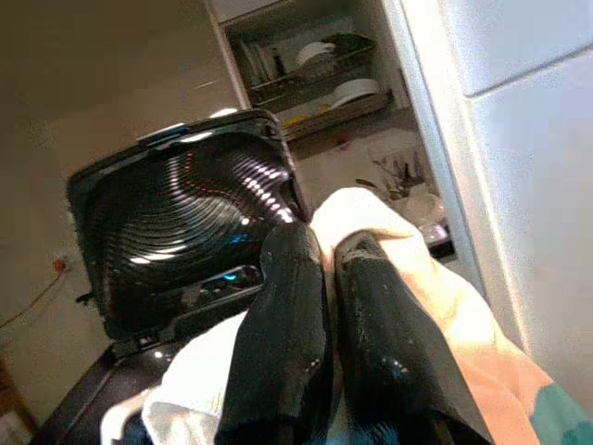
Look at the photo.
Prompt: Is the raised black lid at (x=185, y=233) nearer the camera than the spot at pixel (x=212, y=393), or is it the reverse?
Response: The spot at pixel (x=212, y=393)

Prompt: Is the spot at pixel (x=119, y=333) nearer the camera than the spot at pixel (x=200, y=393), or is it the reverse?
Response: The spot at pixel (x=200, y=393)

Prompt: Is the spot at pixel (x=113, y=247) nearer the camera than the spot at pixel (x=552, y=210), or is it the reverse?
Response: The spot at pixel (x=552, y=210)

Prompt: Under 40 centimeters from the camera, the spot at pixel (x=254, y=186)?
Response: Nope

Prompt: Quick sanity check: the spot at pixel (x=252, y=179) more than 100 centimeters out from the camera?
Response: Nope

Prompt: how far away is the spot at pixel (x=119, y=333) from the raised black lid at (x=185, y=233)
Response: 26.4 centimeters

